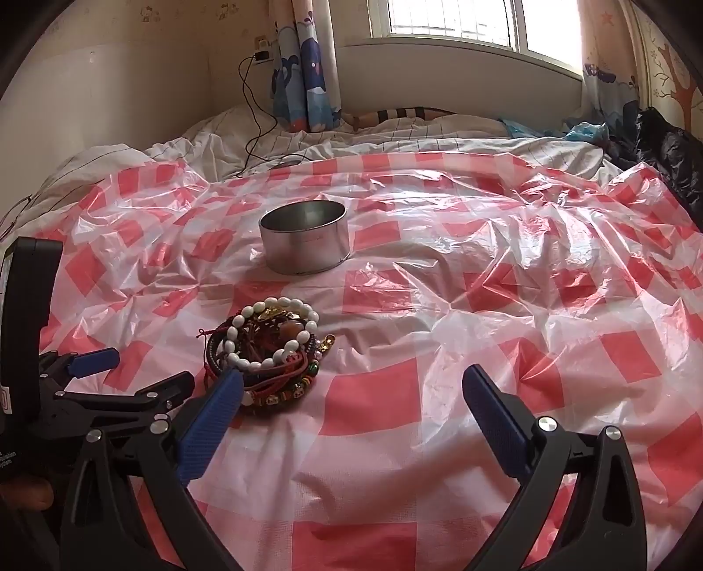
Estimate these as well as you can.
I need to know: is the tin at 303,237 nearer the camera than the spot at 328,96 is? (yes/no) yes
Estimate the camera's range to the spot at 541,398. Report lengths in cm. About 12.9 centimetres.
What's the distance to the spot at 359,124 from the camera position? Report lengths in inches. The camera is 34.1 inches from the spot at 359,124.
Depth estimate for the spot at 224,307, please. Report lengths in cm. Its depth is about 24.9 centimetres.
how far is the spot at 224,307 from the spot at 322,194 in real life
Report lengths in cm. About 26.4 centimetres.
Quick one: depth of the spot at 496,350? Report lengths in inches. Around 6.4 inches.
